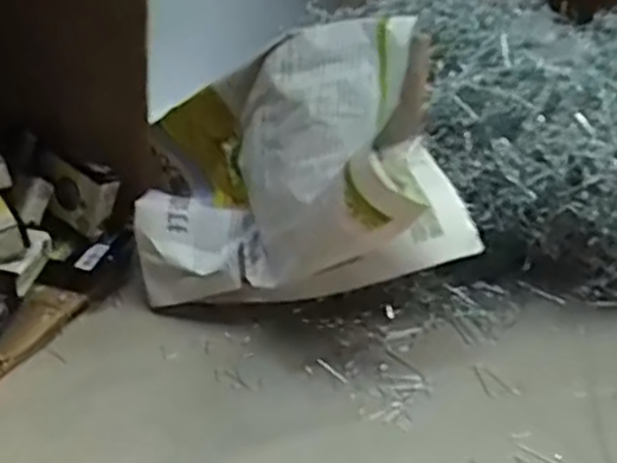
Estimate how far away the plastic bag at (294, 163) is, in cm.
54.6
